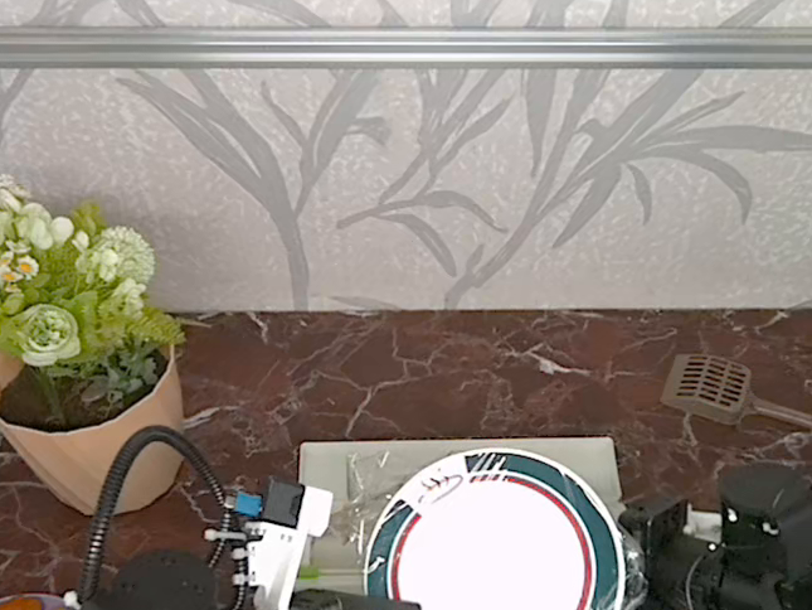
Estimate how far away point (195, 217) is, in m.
1.155
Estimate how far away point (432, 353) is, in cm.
120.0
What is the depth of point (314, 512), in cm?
61.1
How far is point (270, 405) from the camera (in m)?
1.140
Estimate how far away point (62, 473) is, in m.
0.943
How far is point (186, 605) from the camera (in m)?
0.505
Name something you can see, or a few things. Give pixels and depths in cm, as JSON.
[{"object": "beige flower pot", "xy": [57, 421], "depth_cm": 97.0}, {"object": "white green artificial flowers", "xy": [42, 287], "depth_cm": 85.4}, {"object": "brown slotted spatula", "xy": [709, 386], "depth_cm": 113.2}]
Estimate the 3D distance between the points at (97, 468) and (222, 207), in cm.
37.7
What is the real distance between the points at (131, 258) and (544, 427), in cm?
51.9
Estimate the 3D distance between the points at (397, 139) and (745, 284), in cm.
51.8
